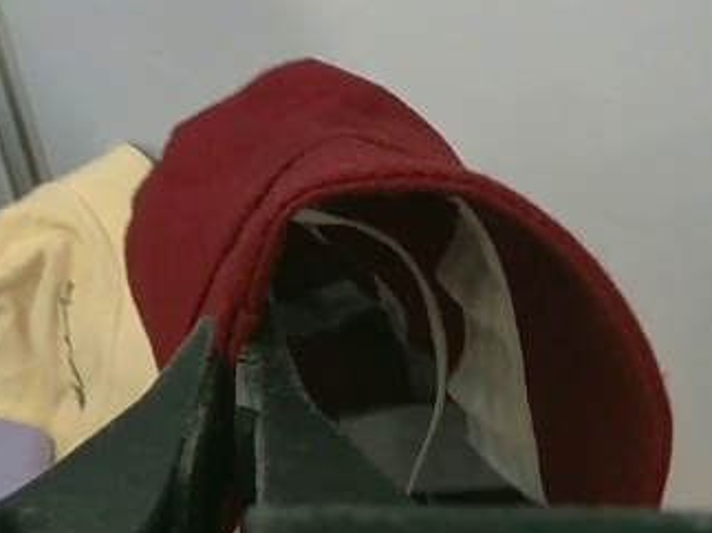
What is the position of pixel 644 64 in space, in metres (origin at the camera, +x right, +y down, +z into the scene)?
(0.115, -0.081, 0.386)

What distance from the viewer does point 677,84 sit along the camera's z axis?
14.97 inches

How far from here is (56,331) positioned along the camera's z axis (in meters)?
0.647

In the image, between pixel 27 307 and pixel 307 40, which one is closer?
pixel 307 40

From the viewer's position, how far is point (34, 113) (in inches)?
31.82

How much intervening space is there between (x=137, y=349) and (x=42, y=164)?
12.19 inches

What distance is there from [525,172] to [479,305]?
29.7cm

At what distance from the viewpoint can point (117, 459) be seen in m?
0.089

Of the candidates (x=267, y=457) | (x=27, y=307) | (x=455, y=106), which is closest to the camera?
(x=267, y=457)

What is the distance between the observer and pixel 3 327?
2.153 ft

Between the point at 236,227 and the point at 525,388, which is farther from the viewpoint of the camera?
the point at 525,388

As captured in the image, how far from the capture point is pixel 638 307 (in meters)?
0.453

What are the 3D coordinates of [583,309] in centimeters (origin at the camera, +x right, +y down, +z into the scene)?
(3.5, 0.7, 15.4)

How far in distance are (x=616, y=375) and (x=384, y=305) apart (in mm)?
47

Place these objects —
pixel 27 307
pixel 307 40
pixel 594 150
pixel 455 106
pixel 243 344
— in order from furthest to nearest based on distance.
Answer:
pixel 27 307, pixel 307 40, pixel 455 106, pixel 594 150, pixel 243 344

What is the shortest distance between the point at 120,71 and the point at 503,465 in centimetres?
56.4

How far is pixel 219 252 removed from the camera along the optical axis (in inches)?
5.65

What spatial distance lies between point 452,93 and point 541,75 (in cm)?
5.3

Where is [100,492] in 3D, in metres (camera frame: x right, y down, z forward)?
(-0.022, 0.019, 0.081)

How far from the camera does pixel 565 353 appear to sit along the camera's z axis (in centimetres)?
16.2

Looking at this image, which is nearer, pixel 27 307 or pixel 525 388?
pixel 525 388

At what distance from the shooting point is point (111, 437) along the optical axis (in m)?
0.096
